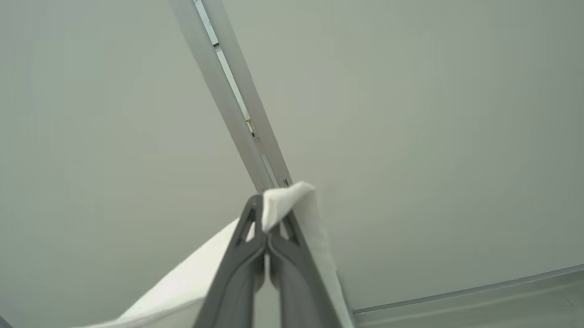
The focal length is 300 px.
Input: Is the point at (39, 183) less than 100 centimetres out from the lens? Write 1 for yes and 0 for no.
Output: 1
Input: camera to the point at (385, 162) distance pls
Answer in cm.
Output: 51.3 centimetres
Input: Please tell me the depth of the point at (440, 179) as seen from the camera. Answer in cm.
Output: 52.9 centimetres
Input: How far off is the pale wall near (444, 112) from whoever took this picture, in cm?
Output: 48.4 centimetres
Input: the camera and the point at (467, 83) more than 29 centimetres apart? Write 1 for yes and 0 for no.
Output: 1
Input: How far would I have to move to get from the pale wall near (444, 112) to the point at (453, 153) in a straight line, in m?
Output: 0.072 metres
